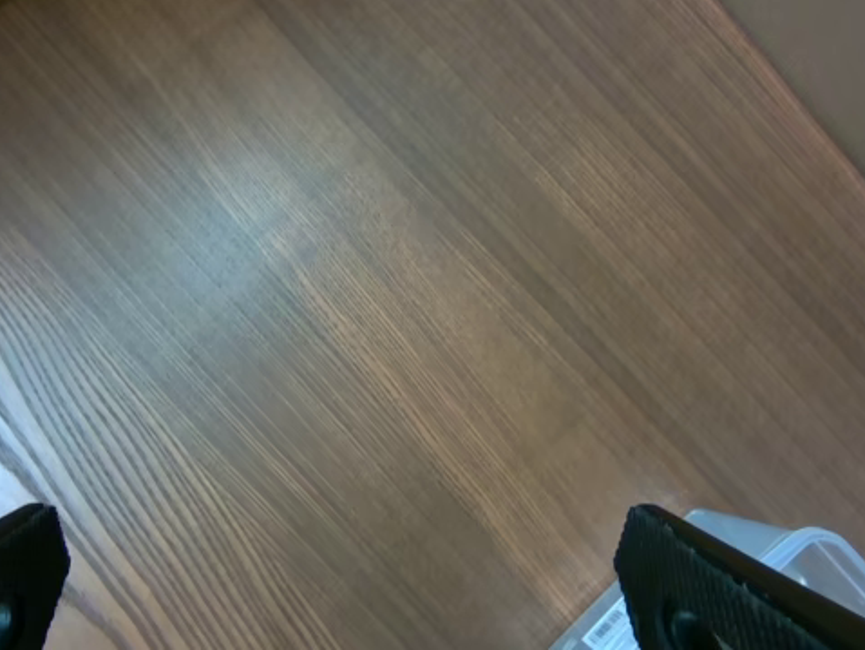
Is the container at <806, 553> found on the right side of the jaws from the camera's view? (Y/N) Y
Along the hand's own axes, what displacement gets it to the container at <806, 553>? 247 mm to the right, 175 mm down, 157 mm forward
